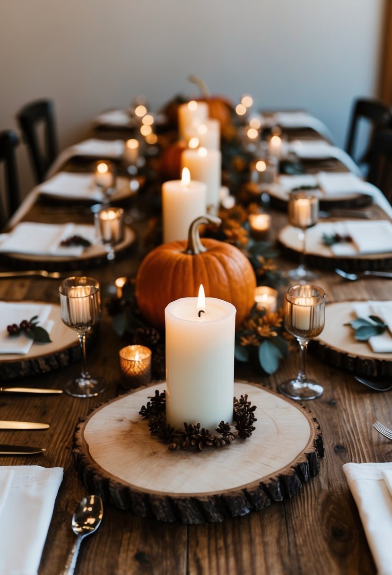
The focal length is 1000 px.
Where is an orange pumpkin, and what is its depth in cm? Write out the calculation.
Position in the image: (194, 271)
Endpoints: (135, 283), (252, 268)
Apparent size = √((252 − 135)² + (283 − 268)²) = 118 px
Actual size ≈ 18.5 cm
Distance = focal length × actual size ÷ apparent size = 1000 × 18.5 ÷ 118 = 156.8 cm
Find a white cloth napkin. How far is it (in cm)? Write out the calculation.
Position in the image: (71, 186)
Endpoints: (37, 186), (101, 191)
Apparent size = √((101 − 37)² + (191 − 186)²) = 64 px
Actual size ≈ 15.6 cm
Distance = focal length × actual size ÷ apparent size = 1000 × 15.6 ÷ 64 = 243.8 cm
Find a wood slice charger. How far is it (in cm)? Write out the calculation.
Position in the image: (203, 471)
Endpoints: (75, 465), (322, 456)
Apparent size = √((322 − 75)² + (465 − 456)²) = 247 px
Actual size ≈ 30.2 cm
Distance = focal length × actual size ÷ apparent size = 1000 × 30.2 ÷ 247 = 122.3 cm
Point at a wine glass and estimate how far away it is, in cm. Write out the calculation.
Position in the image: (82, 322)
Endpoints: (77, 276), (86, 396)
Apparent size = √((86 − 77)² + (396 − 276)²) = 120 px
Actual size ≈ 17.3 cm
Distance = focal length × actual size ÷ apparent size = 1000 × 17.3 ÷ 120 = 144.2 cm
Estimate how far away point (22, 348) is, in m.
1.51
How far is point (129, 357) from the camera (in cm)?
148.4
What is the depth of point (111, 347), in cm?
160.4
